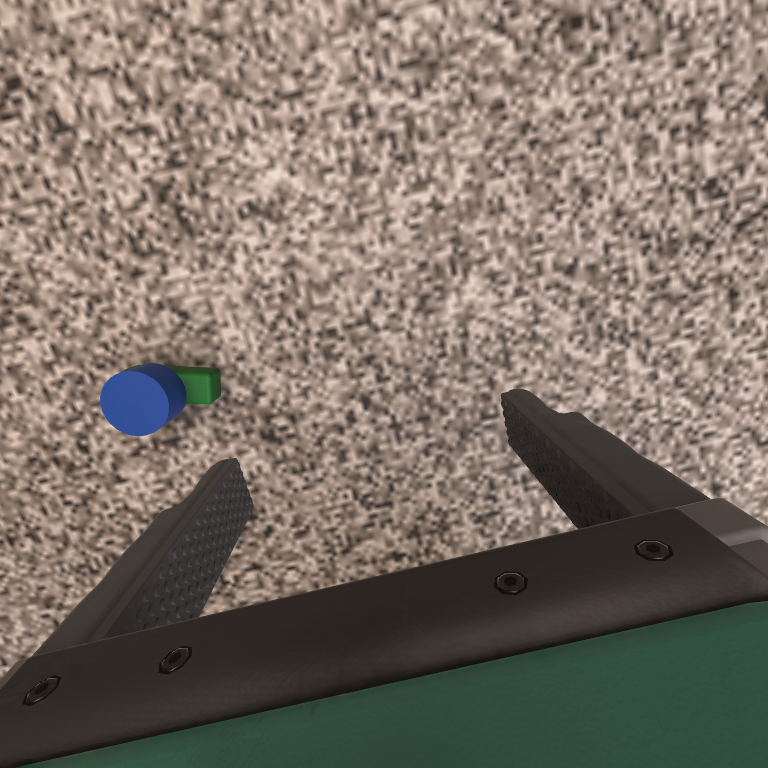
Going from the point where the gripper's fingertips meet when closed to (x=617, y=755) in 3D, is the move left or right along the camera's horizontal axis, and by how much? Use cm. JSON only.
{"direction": "right", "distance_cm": 2.5}

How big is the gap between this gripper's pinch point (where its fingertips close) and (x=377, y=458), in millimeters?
270

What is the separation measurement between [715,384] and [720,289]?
0.306ft

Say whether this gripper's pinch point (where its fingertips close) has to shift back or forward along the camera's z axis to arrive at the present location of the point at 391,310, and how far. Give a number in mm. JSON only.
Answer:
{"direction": "forward", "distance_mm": 230}

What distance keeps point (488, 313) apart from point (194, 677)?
39.2 cm

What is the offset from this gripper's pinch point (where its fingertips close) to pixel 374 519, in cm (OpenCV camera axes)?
(-0.6, 11.5, 28.1)

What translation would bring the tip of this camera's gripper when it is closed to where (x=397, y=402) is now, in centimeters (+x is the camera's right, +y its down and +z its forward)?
(1.7, -1.0, 25.2)

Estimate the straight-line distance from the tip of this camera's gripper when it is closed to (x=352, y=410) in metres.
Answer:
0.25

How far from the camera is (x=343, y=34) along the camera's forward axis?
1.183ft

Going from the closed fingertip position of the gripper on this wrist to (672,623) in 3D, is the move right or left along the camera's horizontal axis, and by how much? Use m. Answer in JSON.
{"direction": "right", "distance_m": 0.037}

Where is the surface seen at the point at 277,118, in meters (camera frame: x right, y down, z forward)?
(-0.091, -0.226, 0.374)

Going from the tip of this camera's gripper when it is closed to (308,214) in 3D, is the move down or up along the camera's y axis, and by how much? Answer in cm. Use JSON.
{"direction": "up", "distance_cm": 18.0}

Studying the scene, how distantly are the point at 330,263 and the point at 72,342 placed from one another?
25.6 centimetres

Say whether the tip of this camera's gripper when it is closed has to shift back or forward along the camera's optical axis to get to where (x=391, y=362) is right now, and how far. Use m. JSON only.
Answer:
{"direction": "forward", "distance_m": 0.242}

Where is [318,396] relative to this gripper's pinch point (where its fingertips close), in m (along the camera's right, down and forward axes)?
(-0.060, -0.016, 0.249)

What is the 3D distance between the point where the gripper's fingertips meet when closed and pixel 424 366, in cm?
25.2

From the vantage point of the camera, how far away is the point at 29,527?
45.9cm

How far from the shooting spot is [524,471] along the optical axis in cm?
45.6

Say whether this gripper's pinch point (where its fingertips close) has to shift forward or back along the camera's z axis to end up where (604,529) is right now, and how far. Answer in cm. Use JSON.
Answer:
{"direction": "back", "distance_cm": 11.4}

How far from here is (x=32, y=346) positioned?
0.41m
